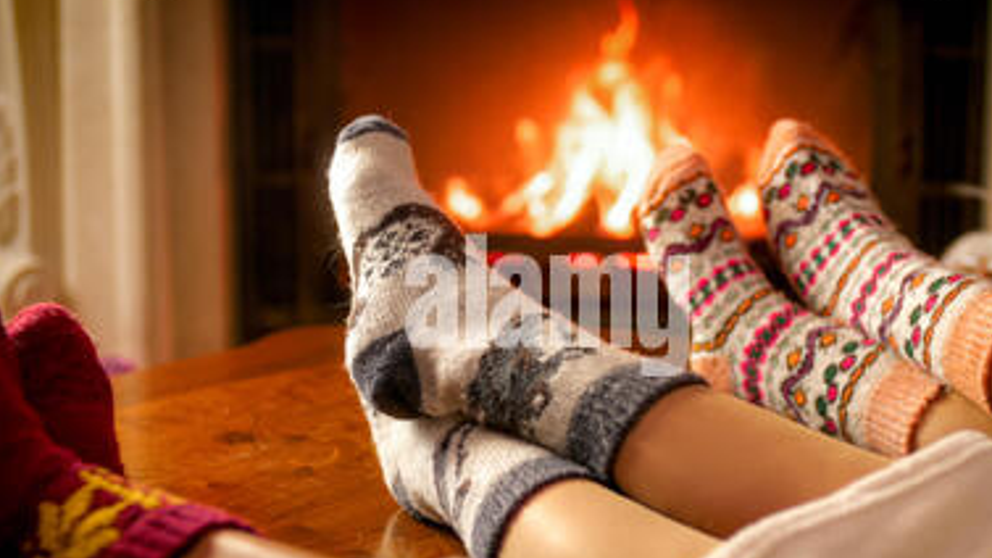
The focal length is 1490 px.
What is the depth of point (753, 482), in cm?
90.1
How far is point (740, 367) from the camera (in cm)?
125.6
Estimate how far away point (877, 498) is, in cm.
77.2
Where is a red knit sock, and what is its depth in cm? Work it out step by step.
Location: (67, 382)
Opposite edges: (30, 306), (109, 469)
Apparent span = sqrt((109 - 30)^2 + (469 - 306)^2) = 181 px
True span ≈ 12.0 cm
Distance = focal length * true span / apparent span = 1490 * 12.0 / 181 = 98.8 cm
